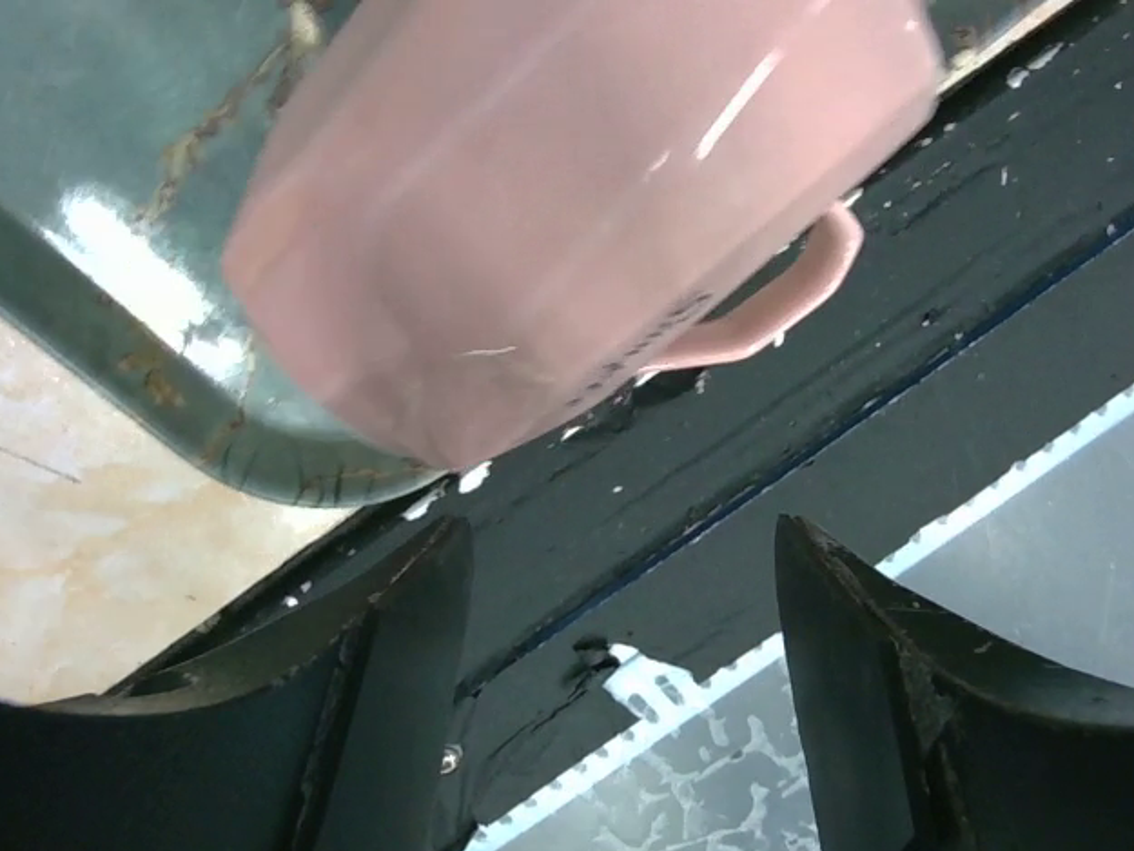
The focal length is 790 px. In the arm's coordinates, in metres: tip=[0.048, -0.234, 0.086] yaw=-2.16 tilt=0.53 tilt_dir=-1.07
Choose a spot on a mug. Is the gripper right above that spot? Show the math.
Mug: pixel (548, 164)
Spot straight below the gripper: (551, 401)
Error right in the picture ≈ -0.013 m
Error up in the picture ≈ 0.068 m
Picture right, in the arm's axes = (cos(yaw), sin(yaw)) = (cos(-2.16), sin(-2.16)) = (-0.556, -0.831)
Picture up, in the arm's axes = (-sin(yaw), cos(yaw)) = (0.831, -0.556)
Move = error right × picture right + error up × picture up = -0.013 × (-0.556, -0.831) + 0.068 × (0.831, -0.556) = (0.064, -0.027) m
Goal = tip + move = (0.048, -0.234) + (0.064, -0.027) = (0.112, -0.261) m
Length of the move = √(0.064² + (-0.027)²) = 0.069 m
Lined up (within 0.02 m)? 0.069 ≥ 0.02, so no
